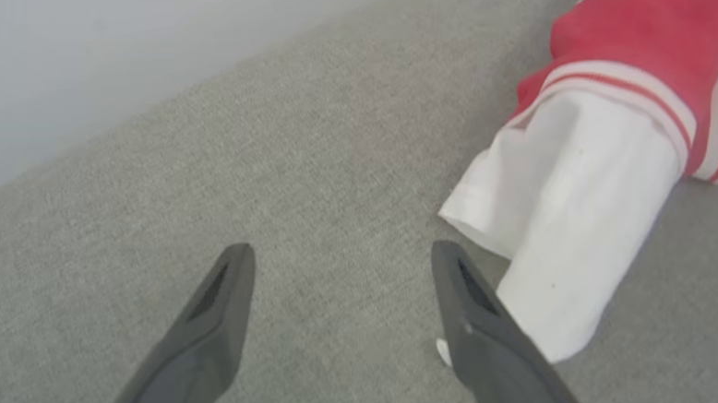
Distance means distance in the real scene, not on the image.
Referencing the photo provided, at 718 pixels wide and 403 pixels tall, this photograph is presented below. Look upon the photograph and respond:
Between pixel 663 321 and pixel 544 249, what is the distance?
0.239 feet

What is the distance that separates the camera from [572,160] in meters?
0.165

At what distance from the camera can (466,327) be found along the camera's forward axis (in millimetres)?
80

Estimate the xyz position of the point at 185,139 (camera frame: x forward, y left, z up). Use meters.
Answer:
(0.267, 0.104, 0.037)

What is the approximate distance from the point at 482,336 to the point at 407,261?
5.23 inches

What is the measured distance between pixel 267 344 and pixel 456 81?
179 millimetres

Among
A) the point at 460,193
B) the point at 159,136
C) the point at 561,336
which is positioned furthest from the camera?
the point at 159,136

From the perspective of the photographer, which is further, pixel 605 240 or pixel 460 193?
pixel 460 193

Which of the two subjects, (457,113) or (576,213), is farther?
(457,113)

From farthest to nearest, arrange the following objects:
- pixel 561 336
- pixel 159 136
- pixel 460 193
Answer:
pixel 159 136 → pixel 460 193 → pixel 561 336

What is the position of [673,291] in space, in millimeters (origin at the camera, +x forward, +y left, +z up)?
(196, -133, -39)

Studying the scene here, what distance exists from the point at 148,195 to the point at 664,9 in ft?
0.865

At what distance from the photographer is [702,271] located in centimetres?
19.9

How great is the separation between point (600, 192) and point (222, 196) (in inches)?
6.89

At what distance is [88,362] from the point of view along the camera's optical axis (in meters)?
0.200

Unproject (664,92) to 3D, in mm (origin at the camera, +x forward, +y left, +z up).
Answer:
(163, -110, 39)

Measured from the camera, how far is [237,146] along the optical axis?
0.847 feet

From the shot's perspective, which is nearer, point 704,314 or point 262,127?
point 704,314

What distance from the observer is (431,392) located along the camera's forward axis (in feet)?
0.599

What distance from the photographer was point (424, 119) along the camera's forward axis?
9.99 inches

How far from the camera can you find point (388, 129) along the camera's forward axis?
0.252 m

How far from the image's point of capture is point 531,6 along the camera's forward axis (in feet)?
0.990

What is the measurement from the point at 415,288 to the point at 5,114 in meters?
0.375
